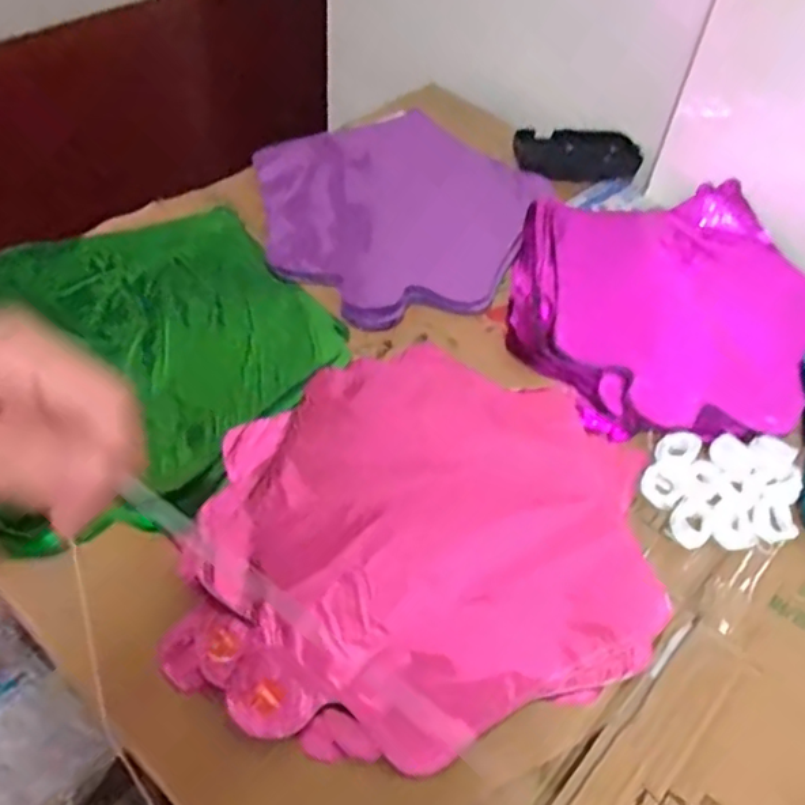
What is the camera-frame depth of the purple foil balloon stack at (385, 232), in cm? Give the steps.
Opposite edges: (259, 188), (554, 190)
Actual span parallel to the image plane ≈ 23.1 cm
Span in pixels = √((554 − 259)² + (190 − 188)²) = 295 px
Focal length ≈ 780 px
Depth = focal length × actual span ÷ span in pixels = 780 × 23.1 ÷ 295 = 61.1 cm
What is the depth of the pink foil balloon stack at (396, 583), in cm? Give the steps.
Opposite edges: (165, 637), (660, 633)
Actual span parallel to the image plane ≈ 27.4 cm
Span in pixels = √((660 − 165)² + (637 − 633)²) = 495 px
Depth = focal length × actual span ÷ span in pixels = 780 × 27.4 ÷ 495 = 43.2 cm
